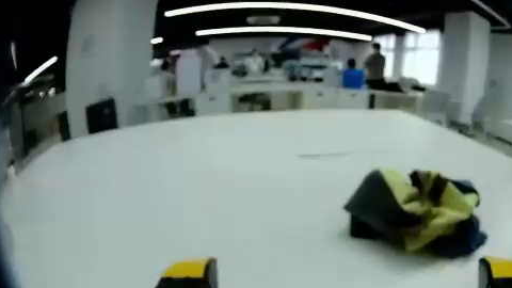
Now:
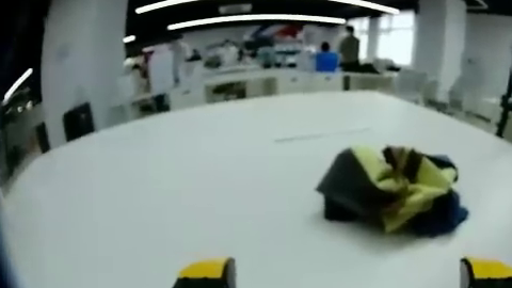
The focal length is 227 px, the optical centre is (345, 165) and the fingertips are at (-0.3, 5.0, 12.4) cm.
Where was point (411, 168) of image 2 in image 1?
[435, 191]
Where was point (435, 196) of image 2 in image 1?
[457, 220]
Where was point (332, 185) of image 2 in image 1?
[359, 204]
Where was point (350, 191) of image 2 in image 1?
[376, 211]
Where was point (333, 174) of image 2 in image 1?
[361, 194]
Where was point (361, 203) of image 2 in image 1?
[386, 223]
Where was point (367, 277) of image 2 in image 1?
out of view
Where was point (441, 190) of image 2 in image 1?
[463, 215]
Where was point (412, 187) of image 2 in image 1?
[435, 210]
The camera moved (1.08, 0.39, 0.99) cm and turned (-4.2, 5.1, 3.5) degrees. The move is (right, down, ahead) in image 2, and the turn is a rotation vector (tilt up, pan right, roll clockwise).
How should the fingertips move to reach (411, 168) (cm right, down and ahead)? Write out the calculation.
Match in image 1: (435, 191)
Lens distortion: small
Corrected for the turn = (435, 191) rotated by (4.2, -5.1, -3.5) degrees = (413, 169)
Parallax in x = 413 - 411 = 2 px, too small to triangulate
Depth ≈ 28.9 cm
Right of the camera ≈ 8.6 cm
Down from the camera ≈ 0.4 cm
From the fingertips = (right, down, depth) - fingertips = (8.6, 0.4, 28.9) - (-0.3, 5.0, 12.4) = (8.9, -4.6, 16.5) cm
Is that point where the fingertips would close? no
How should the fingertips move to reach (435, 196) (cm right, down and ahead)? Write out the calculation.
Match in image 1: (457, 220)
Lens distortion: too large to triangulate
Depth ≈ 28.2 cm
Right of the camera ≈ 11.9 cm
Down from the camera ≈ 4.2 cm
From the fingertips = (right, down, depth) - fingertips = (11.9, 4.2, 28.2) - (-0.3, 5.0, 12.4) = (12.2, -0.8, 15.8) cm
Is that point where the fingertips would close? no
